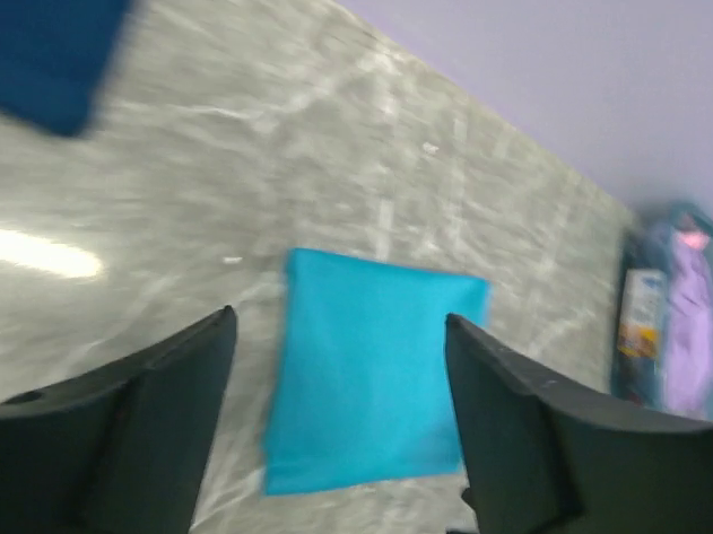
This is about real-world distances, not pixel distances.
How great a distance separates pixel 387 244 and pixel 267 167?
141 millimetres

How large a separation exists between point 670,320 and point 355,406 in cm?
51.5

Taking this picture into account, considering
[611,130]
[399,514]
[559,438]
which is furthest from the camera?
[611,130]

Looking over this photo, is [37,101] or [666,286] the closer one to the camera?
[37,101]

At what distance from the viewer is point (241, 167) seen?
36.7 centimetres

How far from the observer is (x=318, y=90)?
411 millimetres

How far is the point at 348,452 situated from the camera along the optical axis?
1.246 ft

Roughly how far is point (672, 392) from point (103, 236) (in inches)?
28.43

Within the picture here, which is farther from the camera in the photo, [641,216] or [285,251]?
[641,216]

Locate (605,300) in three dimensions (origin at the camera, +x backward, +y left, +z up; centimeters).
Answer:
(-67.3, -38.1, -5.2)

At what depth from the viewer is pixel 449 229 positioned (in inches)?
19.51

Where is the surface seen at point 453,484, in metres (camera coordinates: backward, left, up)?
(-0.481, -0.107, -0.239)

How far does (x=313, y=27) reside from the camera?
41.1cm

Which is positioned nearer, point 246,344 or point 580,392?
point 580,392

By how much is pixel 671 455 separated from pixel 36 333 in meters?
0.342

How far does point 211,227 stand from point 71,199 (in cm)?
9.6

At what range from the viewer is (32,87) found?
276 millimetres

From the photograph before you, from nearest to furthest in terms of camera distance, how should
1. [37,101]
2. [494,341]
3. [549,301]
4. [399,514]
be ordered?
[494,341] → [37,101] → [399,514] → [549,301]

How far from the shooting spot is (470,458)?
0.116 metres

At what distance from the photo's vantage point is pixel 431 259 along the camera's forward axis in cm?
47.8

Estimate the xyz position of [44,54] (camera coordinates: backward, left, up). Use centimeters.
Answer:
(-28.1, 20.0, 13.6)

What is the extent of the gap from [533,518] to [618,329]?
2.376 ft

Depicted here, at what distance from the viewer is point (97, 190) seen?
12.16 inches
